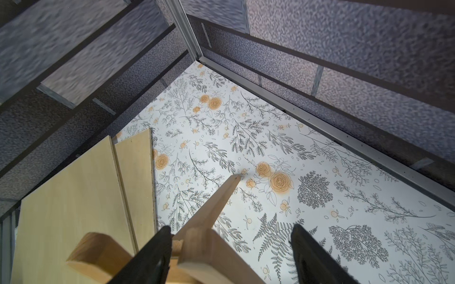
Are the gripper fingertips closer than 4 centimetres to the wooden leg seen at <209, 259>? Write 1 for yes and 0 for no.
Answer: 1
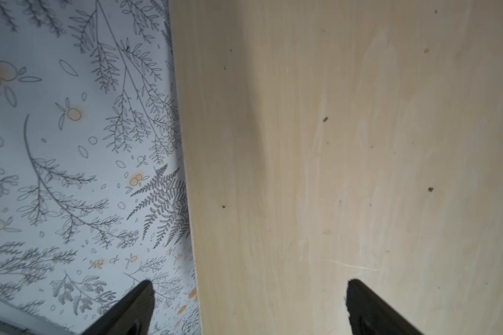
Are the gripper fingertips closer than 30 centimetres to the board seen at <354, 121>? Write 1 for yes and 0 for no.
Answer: 1
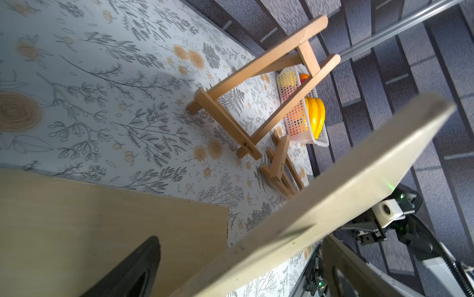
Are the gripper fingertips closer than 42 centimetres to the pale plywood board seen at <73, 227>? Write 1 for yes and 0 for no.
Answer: 1
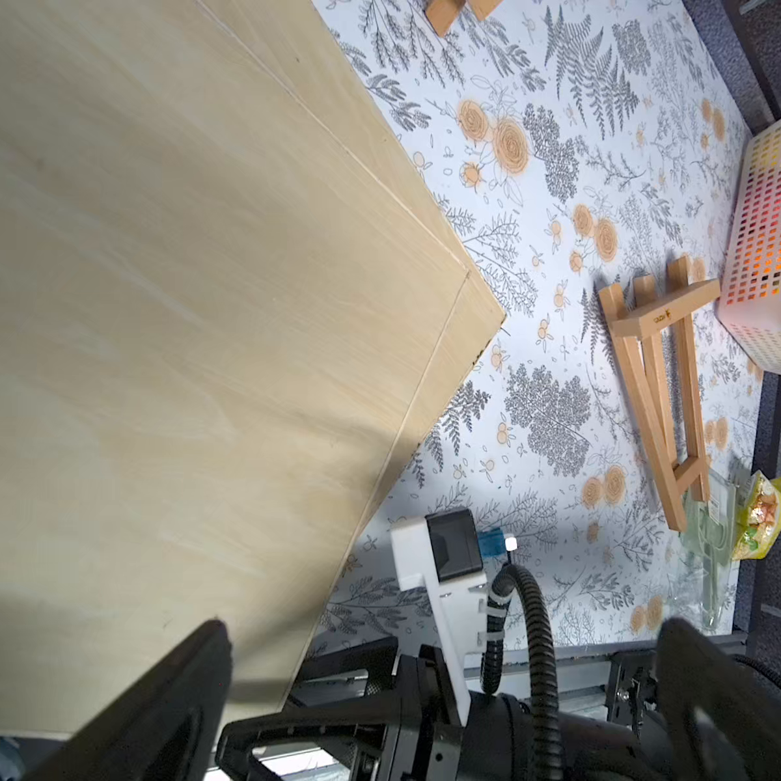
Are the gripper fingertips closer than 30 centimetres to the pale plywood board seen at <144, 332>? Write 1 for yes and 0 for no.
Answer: 1
